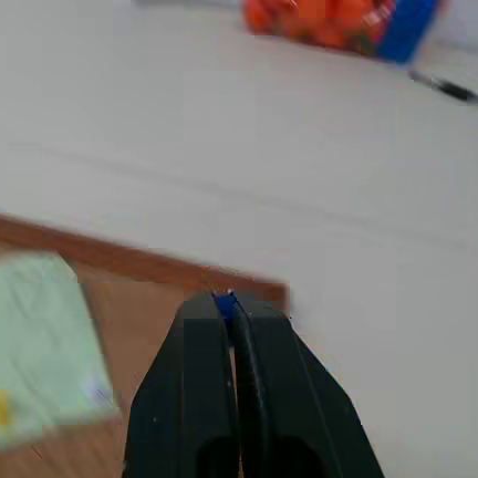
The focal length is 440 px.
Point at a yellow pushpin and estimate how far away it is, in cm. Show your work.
Location: (2, 412)
Endpoints: (2, 390), (2, 427)
Size in pixels = 427 - 390 = 37 px
Real size ≈ 1.5 cm
Distance = focal length · real size / size in pixels = 440 · 1.5 / 37 = 17.8 cm
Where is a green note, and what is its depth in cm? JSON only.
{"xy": [37, 371], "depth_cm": 18.1}
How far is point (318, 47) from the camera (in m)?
0.511
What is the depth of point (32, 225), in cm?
24.6
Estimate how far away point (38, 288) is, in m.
0.213
